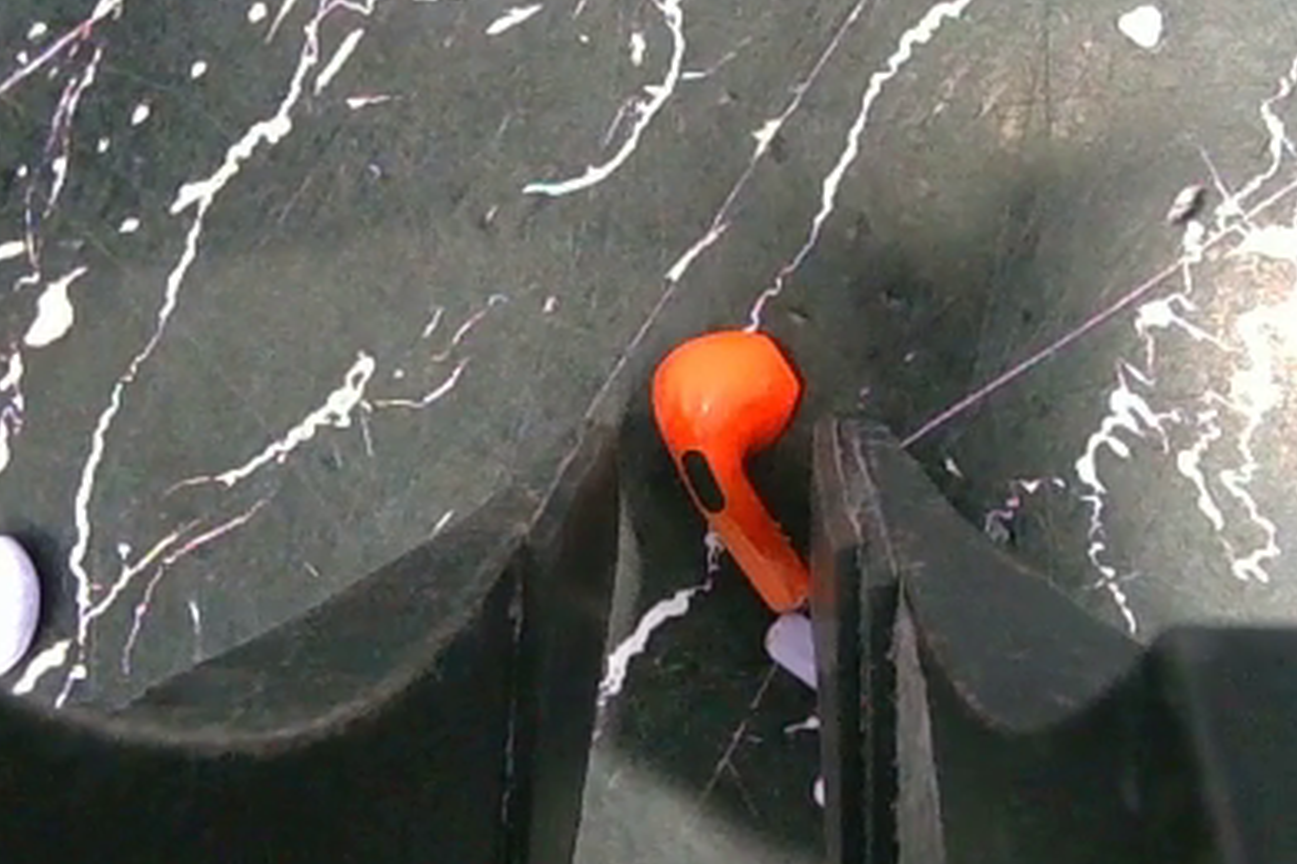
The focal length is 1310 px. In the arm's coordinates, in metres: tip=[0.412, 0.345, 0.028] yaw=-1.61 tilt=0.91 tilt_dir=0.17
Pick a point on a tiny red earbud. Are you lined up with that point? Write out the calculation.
Tiny red earbud: pixel (726, 392)
Where the gripper would land if lowered straight down: (712, 444)
Offset right in the image: about 0.002 m
Offset up in the image: about 0.006 m
Image right, in the arm's axes = (cos(yaw), sin(yaw)) = (cos(-1.61), sin(-1.61)) = (-0.039, -0.999)
Image up, in the arm's axes = (-sin(yaw), cos(yaw)) = (0.999, -0.039)
Move = offset right * image right + offset up * image up = 0.002 * (-0.039, -0.999) + 0.006 * (0.999, -0.039) = (0.006, -0.002) m
Target = tip + move = (0.412, 0.345) + (0.006, -0.002) = (0.418, 0.343) m
Length of the move = sqrt(0.006^2 + (-0.002)^2) = 0.006 m
Lined up (within 0.02 m)? 0.006 < 0.02, so yes
